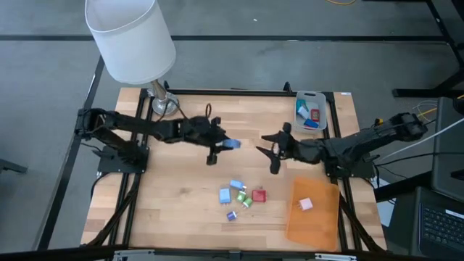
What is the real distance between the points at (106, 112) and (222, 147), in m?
0.398
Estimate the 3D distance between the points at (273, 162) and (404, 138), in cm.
40.0
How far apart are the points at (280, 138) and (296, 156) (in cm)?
8.7
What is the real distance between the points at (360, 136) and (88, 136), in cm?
83.9
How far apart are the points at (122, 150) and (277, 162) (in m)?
0.580
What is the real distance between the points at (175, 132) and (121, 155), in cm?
28.3
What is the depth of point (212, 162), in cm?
82.0
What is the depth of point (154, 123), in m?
0.756
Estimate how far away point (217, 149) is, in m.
0.849
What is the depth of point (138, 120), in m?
0.728
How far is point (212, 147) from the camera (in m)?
0.859
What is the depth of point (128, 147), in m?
0.899
